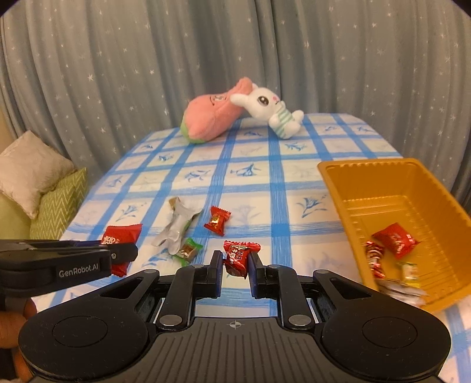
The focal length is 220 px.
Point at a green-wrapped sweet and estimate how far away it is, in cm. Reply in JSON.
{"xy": [188, 250], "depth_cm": 29.8}
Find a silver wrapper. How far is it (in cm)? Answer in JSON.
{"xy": [177, 227], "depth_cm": 32.8}
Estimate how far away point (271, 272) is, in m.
0.096
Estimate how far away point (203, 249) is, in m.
0.312
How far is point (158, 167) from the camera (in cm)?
53.5
